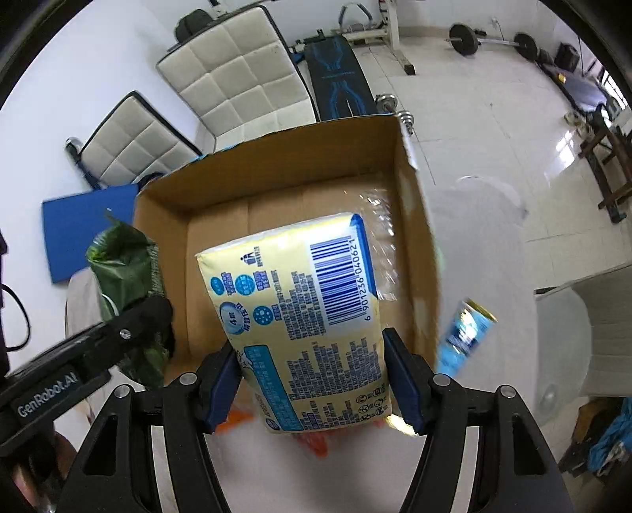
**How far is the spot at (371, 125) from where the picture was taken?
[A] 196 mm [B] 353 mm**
A

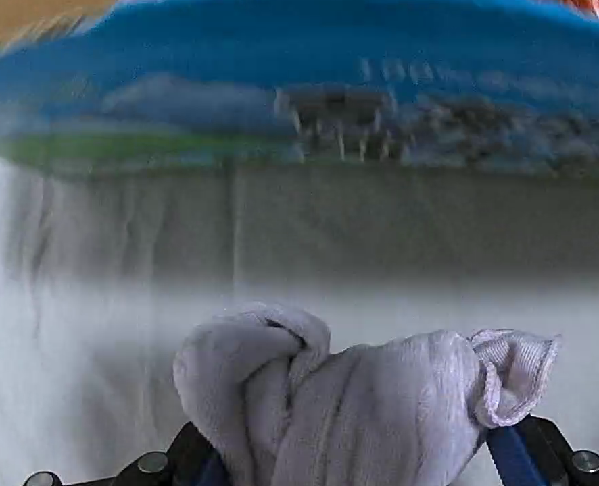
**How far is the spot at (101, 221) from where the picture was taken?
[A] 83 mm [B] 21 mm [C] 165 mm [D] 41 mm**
C

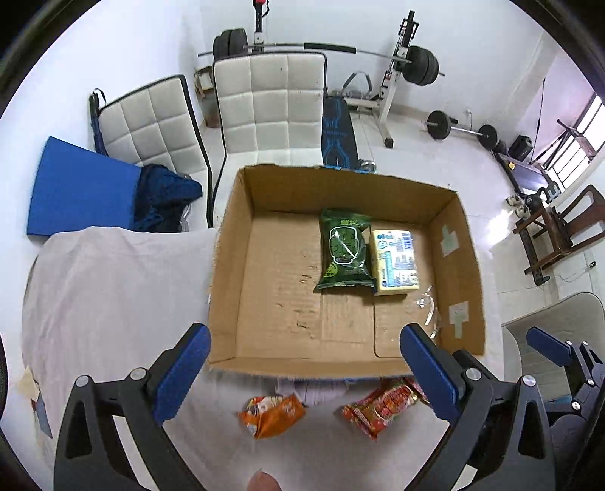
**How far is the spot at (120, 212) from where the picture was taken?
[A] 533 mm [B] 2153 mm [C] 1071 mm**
A

